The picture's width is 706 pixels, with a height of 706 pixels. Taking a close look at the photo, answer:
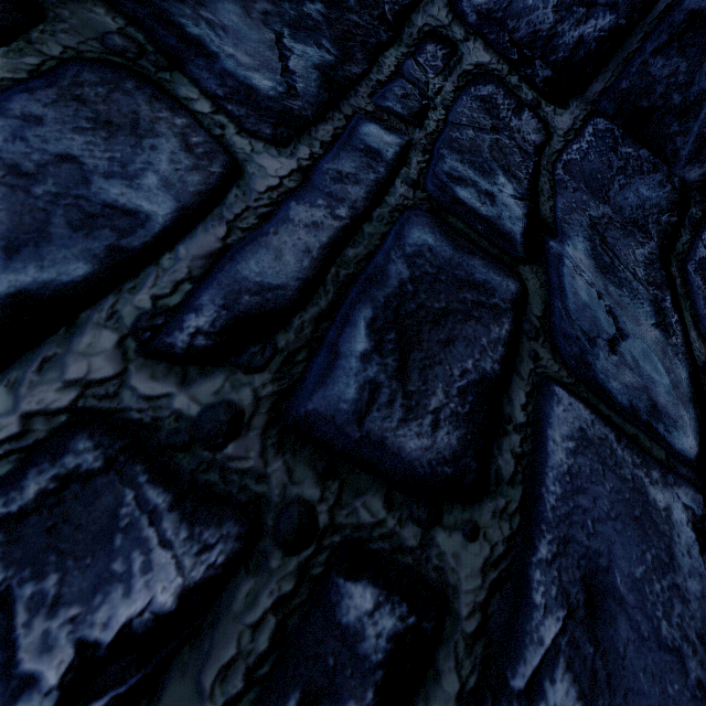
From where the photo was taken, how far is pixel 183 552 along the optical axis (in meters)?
0.40

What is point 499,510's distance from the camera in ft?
1.92

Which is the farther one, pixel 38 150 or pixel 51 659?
pixel 38 150

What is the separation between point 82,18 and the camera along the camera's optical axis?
0.66 metres

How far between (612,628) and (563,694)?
0.50 feet

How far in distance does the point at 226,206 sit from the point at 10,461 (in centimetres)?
47

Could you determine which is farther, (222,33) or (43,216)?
(222,33)

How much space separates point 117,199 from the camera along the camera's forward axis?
1.78 ft

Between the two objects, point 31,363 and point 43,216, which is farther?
point 43,216

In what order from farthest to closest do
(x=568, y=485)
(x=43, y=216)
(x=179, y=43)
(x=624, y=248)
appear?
(x=624, y=248) → (x=179, y=43) → (x=568, y=485) → (x=43, y=216)

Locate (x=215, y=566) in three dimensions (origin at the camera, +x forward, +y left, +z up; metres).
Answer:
(0.41, 0.16, -0.25)

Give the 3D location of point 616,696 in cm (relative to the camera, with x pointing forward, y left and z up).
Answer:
(54, -40, -52)

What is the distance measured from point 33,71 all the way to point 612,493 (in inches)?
50.5

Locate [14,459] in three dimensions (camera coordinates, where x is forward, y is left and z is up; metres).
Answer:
(0.38, 0.36, -0.11)

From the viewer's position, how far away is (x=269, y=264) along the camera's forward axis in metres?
0.60

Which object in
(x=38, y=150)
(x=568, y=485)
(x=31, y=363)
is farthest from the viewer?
(x=568, y=485)

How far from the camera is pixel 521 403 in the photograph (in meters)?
0.71

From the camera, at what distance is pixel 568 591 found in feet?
1.89

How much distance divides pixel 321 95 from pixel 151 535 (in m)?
0.97

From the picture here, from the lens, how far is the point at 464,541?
0.54 metres

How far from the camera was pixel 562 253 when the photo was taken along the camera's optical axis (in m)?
1.01

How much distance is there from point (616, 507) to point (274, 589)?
67 centimetres

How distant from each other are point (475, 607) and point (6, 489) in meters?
0.60
